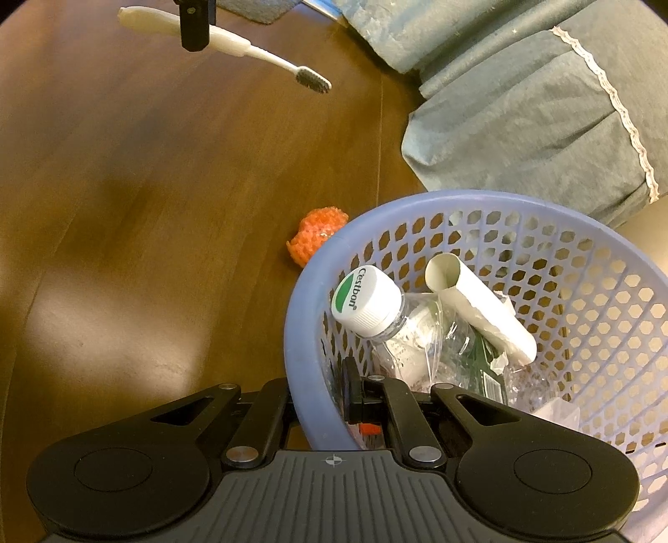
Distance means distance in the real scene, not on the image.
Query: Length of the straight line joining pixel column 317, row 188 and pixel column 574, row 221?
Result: 23.1 cm
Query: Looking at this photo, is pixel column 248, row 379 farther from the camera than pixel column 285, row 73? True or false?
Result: false
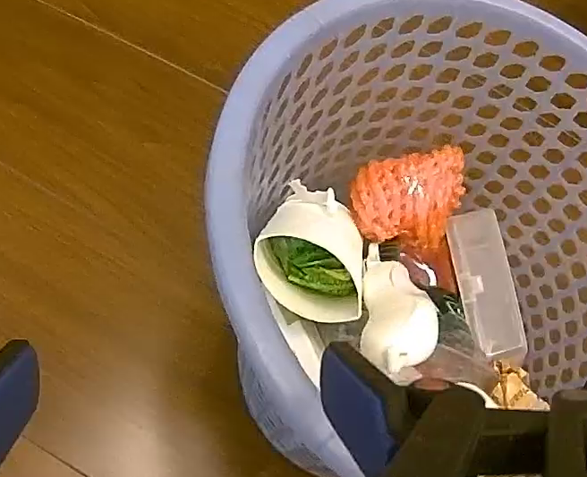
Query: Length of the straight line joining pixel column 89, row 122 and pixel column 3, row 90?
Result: 7.4 cm
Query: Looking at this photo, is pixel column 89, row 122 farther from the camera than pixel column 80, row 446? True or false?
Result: true
